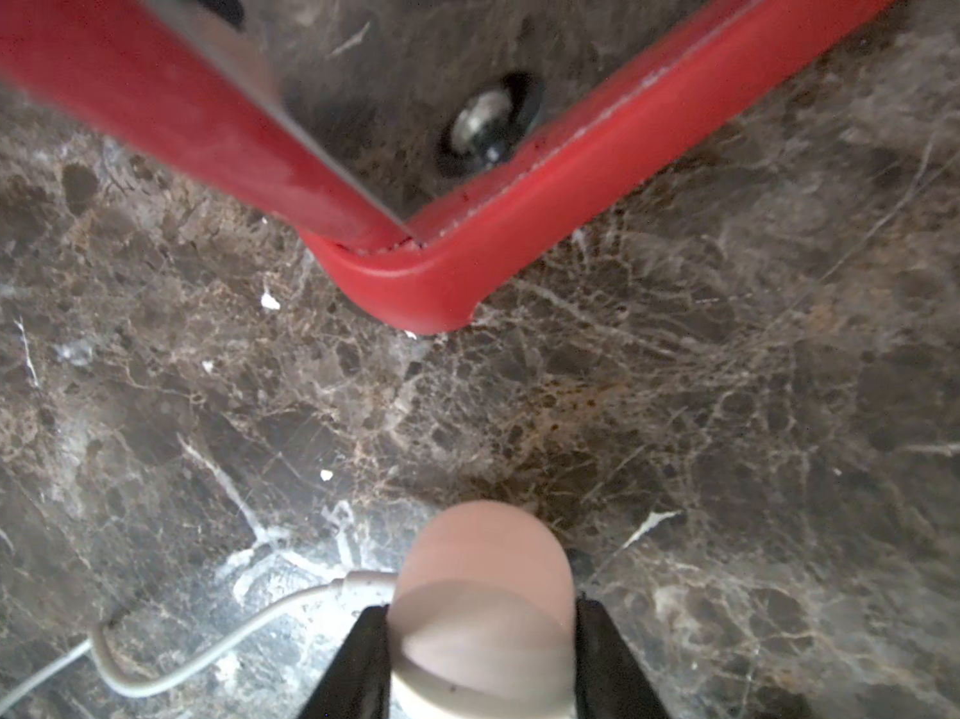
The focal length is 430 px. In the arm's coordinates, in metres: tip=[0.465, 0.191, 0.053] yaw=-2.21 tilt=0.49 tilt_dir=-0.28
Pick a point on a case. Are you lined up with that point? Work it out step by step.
Case: at (485, 666)
Where the gripper would land: (484, 627)
Error right in the image ≈ 0.002 m
Error up in the image ≈ 0.001 m
Image right, in the arm's axes = (cos(yaw), sin(yaw)) = (cos(-2.21), sin(-2.21)) = (-0.597, -0.803)
Image up, in the arm's axes = (-sin(yaw), cos(yaw)) = (0.803, -0.597)
Move = error right × image right + error up × image up = 0.002 × (-0.597, -0.803) + 0.001 × (0.803, -0.597) = (0.000, -0.002) m
Target = tip + move = (0.465, 0.191) + (0.000, -0.002) = (0.465, 0.189) m
Length of the move = √(0.000² + (-0.002)²) = 0.002 m
Lined up (within 0.02 m)? 0.002 < 0.02, so yes
